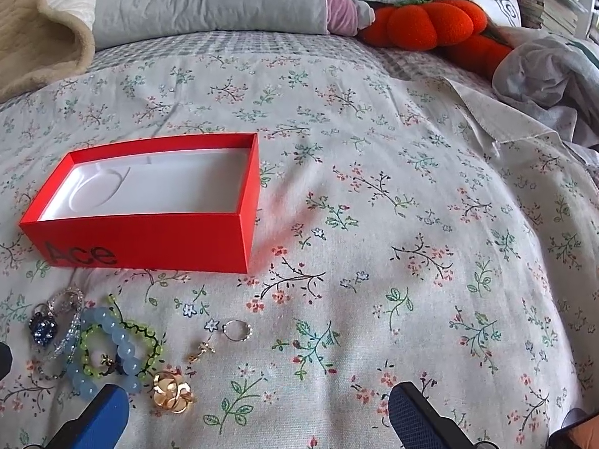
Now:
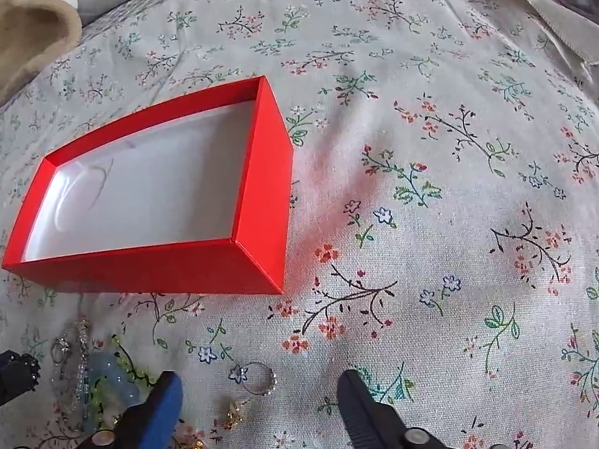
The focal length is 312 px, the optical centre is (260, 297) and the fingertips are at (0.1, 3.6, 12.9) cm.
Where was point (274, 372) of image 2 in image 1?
[249, 327]
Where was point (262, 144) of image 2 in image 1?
[250, 173]
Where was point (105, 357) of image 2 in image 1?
[100, 309]
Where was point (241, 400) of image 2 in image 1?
[212, 342]
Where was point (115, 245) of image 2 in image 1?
[141, 212]
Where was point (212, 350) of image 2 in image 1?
[194, 307]
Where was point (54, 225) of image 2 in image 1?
[68, 206]
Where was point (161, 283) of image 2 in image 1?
[158, 259]
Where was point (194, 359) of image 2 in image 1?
[179, 313]
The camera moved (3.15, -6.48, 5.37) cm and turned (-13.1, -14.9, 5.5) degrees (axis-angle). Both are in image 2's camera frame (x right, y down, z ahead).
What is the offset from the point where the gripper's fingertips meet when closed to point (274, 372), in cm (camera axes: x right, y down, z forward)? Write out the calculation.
Match in image 1: (249, 327)
Lens distortion: small
Without the rotation = (249, 327) rotated by (13.1, 14.9, -5.5) degrees = (331, 252)
Parallax in y = 252 − 372 = -120 px
Pixels from centre = 252 − 297 = -45 px
Depth = (focal length × move down − pixels from centre × move ahead) / parallax = (312 × (-6.48) − (-45) × 5.37) / (-120) = (-2021.76 − (-241.65)) / (-120) = -1780.11 / (-120) = 14.8 cm
Right of the camera = (x − centre x) × depth / focal length = (274 − 260) × 14.8 / 312 = 0.7 cm
Down from the camera = (y − centre y) × depth / focal length = (372 − 297) × 14.8 / 312 = 3.6 cm
From the fingertips = (right, down, depth) − fingertips = (0.7, 3.6, 14.8) − (0.1, 3.6, 12.9) = (0.6, 0.0, 1.9) cm
Between the fingers? no
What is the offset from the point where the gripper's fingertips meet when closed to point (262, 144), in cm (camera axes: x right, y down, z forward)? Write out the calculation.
Match in image 1: (250, 173)
Lens distortion: noticeable, but triangulation still works here
Without the rotation = (250, 173) rotated by (13.1, 14.9, -5.5) degrees = (319, 74)
Parallax in y = 74 − 144 = -70 px
Pixels from centre = 74 − 297 = -223 px
Depth = (focal length × move down − pixels from centre × move ahead) / parallax = (312 × (-6.48) − (-223) × 5.37) / (-70) = (-2021.76 − (-1197.51)) / (-70) = -824.25 / (-70) = 11.8 cm
Right of the camera ≈ 0.1 cm
Down from the camera ≈ -6.4 cm
From the fingertips = (right, down, depth) − fingertips = (0.1, -6.4, 11.8) − (0.1, 3.6, 12.9) = (0.0, -10.0, -1.1) cm
Between the fingers? no
